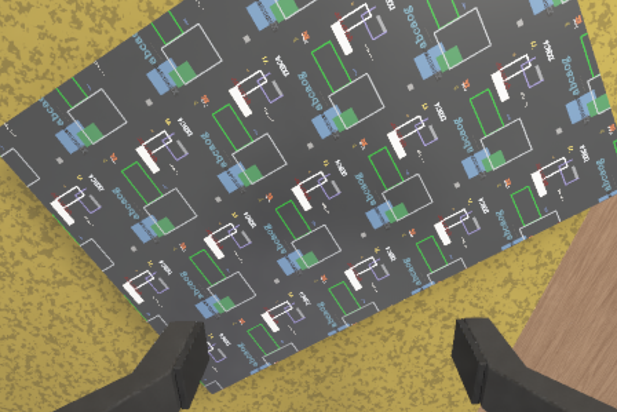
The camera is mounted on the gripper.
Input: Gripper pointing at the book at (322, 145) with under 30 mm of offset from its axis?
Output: No.
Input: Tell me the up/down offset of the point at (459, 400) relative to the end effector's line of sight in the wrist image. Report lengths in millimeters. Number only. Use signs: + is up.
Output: -116
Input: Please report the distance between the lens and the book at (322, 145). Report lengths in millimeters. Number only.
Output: 166
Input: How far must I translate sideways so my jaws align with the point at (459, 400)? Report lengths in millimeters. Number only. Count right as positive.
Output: +85
